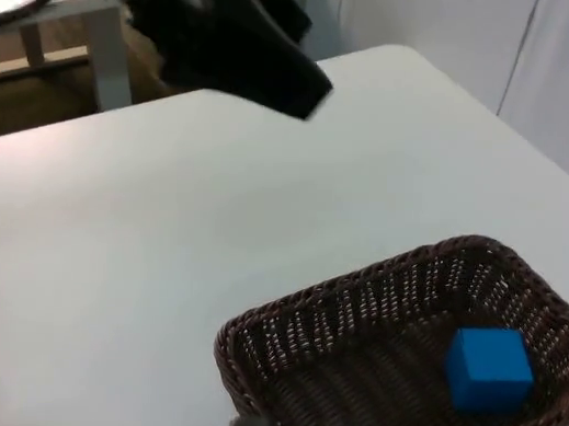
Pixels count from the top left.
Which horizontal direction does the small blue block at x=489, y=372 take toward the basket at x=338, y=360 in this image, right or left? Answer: left
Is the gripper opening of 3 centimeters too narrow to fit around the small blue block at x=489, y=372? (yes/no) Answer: Yes.
